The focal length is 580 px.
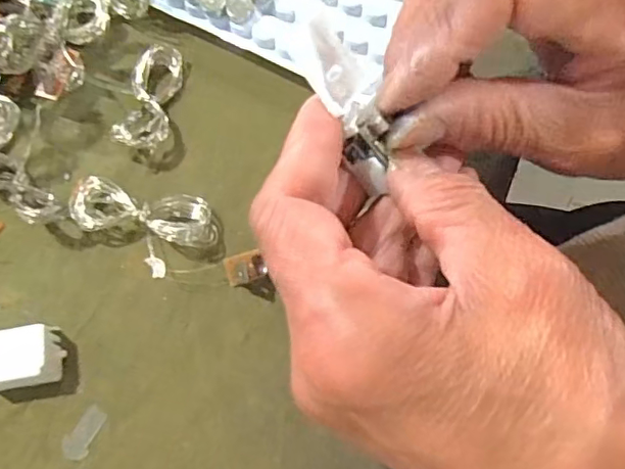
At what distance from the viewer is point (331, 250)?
0.444 feet

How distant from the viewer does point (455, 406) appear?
0.122m

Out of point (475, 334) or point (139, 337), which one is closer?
point (475, 334)

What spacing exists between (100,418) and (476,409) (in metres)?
0.126

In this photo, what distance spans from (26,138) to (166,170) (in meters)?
0.060

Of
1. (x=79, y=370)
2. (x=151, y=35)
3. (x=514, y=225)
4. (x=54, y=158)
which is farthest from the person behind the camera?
(x=151, y=35)

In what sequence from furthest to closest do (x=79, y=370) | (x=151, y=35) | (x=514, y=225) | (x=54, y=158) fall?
(x=151, y=35), (x=54, y=158), (x=79, y=370), (x=514, y=225)

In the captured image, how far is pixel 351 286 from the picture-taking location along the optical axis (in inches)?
5.03

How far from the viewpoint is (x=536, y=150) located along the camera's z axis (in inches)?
6.81

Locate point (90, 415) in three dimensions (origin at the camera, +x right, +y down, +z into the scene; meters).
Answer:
(-0.073, 0.060, 0.189)

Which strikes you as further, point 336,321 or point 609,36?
point 609,36

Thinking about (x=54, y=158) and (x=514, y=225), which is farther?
(x=54, y=158)

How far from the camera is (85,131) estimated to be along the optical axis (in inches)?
9.14

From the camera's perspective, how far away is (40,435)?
0.613ft

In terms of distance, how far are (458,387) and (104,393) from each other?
0.124 metres

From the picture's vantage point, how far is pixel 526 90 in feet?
0.553

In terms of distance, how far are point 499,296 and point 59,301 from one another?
0.491ft

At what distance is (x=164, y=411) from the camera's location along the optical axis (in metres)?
0.189

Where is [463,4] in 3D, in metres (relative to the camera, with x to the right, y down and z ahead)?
(0.036, -0.055, 0.142)

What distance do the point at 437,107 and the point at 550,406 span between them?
0.272ft

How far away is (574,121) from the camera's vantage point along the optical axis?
0.556 ft

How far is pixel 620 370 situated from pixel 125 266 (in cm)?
15.8

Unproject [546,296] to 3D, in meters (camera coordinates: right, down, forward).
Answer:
(0.051, 0.014, 0.129)
